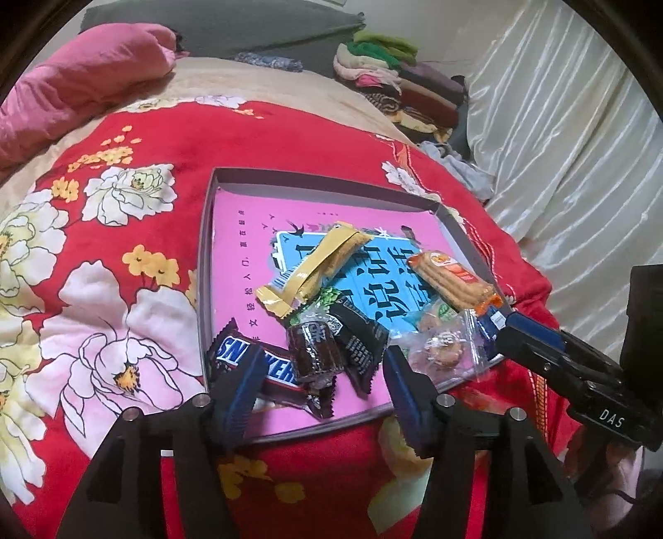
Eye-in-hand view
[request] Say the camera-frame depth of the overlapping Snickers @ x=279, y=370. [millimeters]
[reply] Looks like 133 millimeters.
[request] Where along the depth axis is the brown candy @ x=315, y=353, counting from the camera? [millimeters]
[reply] About 125 millimeters from the camera.
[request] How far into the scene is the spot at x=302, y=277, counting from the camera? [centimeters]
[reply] Depth: 16.9 centimeters.
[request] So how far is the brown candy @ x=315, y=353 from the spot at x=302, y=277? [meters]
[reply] I get 0.060 meters.
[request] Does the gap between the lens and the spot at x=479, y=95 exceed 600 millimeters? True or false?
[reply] true
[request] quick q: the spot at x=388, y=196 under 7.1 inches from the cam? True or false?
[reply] false
